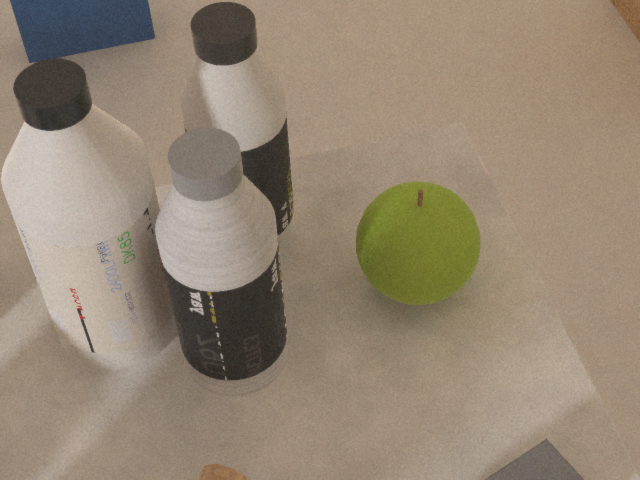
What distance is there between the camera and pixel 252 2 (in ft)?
6.598

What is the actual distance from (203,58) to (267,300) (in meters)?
0.115

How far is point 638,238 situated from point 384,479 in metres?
1.201

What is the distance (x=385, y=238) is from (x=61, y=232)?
0.521 feet

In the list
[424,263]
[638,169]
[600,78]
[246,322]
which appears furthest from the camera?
[600,78]

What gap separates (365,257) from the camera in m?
0.555

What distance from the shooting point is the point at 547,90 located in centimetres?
183.7

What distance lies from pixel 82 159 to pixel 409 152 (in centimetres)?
24.2

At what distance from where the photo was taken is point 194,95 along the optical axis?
52.4cm

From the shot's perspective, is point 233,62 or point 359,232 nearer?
point 233,62

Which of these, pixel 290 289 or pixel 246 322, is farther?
pixel 290 289

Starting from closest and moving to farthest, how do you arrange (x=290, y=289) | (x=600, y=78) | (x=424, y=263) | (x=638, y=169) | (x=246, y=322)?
(x=246, y=322)
(x=424, y=263)
(x=290, y=289)
(x=638, y=169)
(x=600, y=78)

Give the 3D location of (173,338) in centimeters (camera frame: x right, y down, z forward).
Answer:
(-7.6, 5.1, 57.2)

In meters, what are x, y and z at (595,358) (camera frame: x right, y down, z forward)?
(0.374, 0.161, 1.497)

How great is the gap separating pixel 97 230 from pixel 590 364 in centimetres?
112.5

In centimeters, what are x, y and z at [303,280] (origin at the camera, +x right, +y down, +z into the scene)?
(-0.9, 2.2, 59.3)

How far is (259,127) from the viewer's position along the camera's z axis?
528 millimetres

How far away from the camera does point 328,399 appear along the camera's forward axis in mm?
545

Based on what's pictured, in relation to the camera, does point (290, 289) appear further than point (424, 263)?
Yes

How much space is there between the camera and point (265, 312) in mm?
508

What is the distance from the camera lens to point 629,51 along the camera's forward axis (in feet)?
6.207

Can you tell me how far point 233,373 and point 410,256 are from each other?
4.06 inches

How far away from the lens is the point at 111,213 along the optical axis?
18.78 inches
